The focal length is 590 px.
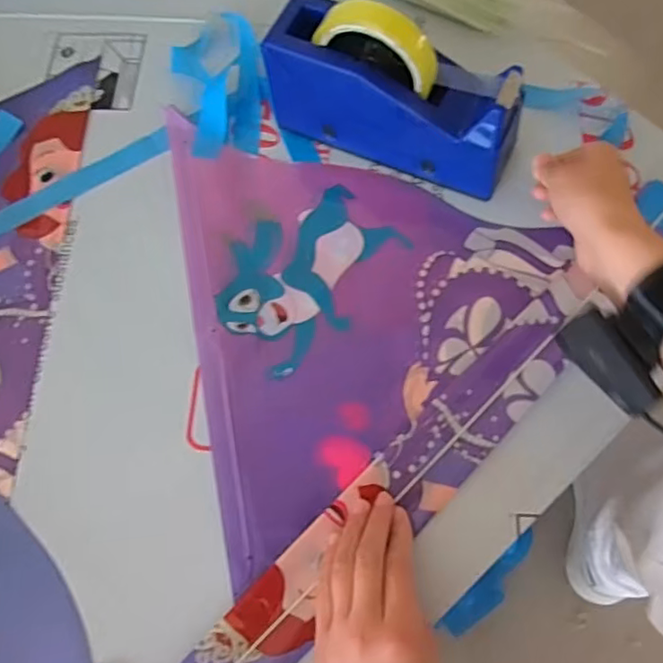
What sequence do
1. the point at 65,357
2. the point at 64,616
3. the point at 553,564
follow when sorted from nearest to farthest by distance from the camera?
the point at 64,616
the point at 65,357
the point at 553,564

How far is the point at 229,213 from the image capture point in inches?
20.43

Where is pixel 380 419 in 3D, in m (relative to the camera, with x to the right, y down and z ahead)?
(0.038, 0.066, 0.443)

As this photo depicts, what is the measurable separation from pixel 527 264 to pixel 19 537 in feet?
1.422

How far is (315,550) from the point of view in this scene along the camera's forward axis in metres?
0.416

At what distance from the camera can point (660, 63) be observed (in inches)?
39.45

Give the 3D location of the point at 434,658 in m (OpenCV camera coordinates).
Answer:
(0.063, 0.199, 0.360)

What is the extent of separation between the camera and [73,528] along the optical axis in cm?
45.5

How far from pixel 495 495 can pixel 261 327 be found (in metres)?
0.219

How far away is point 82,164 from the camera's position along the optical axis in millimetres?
562

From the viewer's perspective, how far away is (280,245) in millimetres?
506

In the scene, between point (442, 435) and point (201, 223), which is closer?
point (442, 435)

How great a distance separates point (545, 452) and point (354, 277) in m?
0.201

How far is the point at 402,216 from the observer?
50.4 centimetres

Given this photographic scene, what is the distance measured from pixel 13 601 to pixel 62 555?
0.041m

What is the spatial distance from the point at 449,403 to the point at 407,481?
6.5cm

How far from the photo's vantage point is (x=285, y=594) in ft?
1.348

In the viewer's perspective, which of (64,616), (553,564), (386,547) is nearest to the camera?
(386,547)

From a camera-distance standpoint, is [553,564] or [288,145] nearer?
[288,145]

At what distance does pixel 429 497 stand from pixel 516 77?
12.34 inches

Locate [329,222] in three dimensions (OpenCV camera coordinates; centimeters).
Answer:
(-0.1, -9.4, 51.1)

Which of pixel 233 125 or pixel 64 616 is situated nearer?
pixel 64 616

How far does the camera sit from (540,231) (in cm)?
48.0
